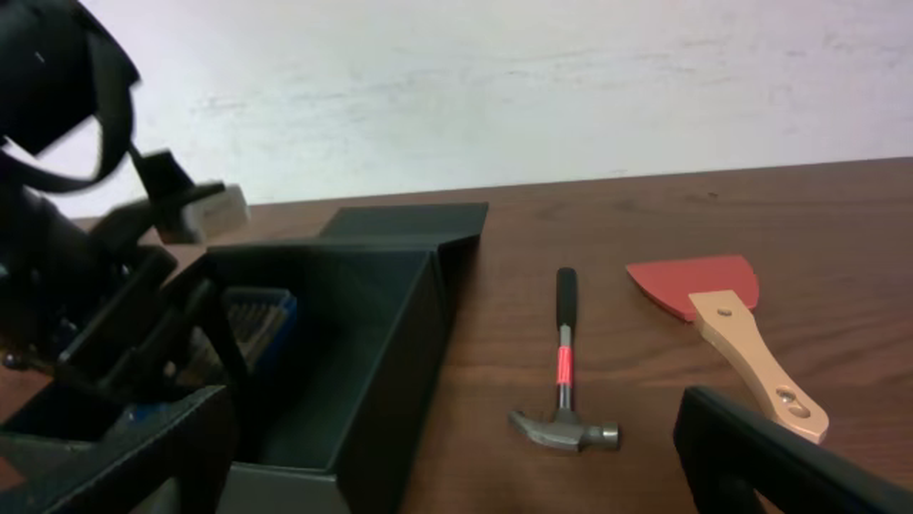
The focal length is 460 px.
<question>Does the end effector need a leftward or rightward shift to align with the cream handle at (728, 327)?</question>
<answer>right</answer>
<question>How much should the claw move across and up or down to aim at the hammer at (562, 434)?</question>
<answer>right by 0.063 meters, down by 0.135 meters</answer>
<question>Would moving the gripper 0.3 meters in its pointing direction leave it still before the cream handle at (728, 327)?</question>
<answer>no</answer>
